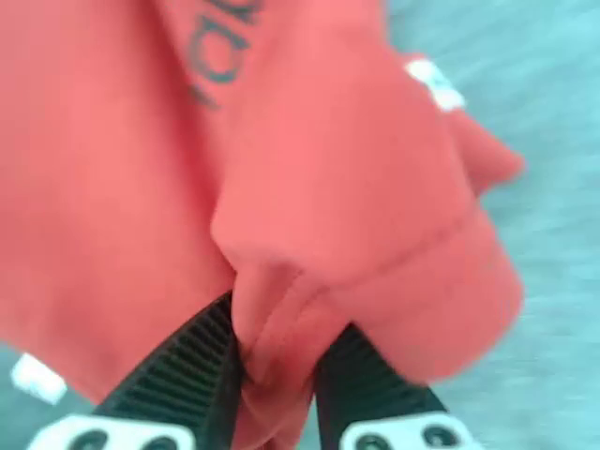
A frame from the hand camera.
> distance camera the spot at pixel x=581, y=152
6.3 in
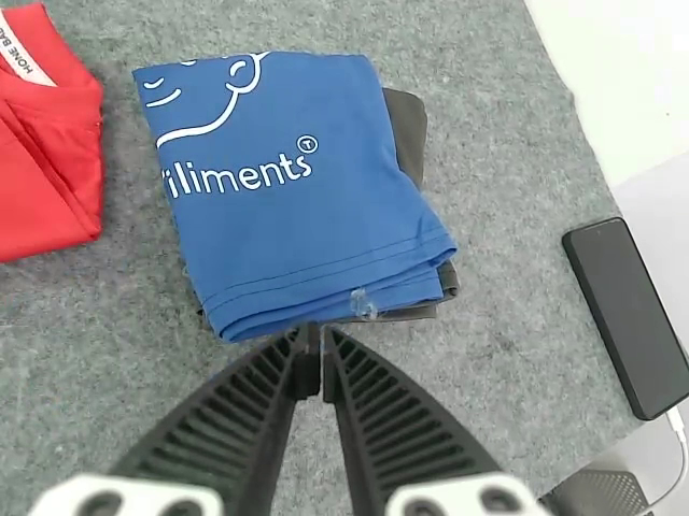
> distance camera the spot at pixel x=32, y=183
9.2 in
